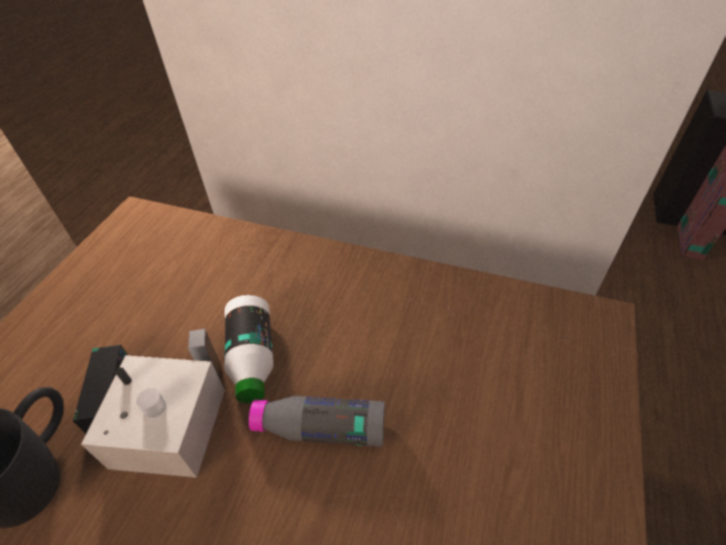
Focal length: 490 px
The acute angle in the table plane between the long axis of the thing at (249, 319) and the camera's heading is 9 deg.
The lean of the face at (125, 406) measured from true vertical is 89 deg.
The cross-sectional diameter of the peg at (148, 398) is 2cm.
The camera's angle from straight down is 43 deg.
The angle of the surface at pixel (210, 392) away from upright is 0 deg.
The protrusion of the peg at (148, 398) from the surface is 2cm.
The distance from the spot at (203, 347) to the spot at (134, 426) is 10cm.
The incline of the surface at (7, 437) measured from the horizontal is 84 deg.
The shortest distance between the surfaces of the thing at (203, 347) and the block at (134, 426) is 1cm.
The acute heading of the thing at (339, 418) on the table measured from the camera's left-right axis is 5 deg.
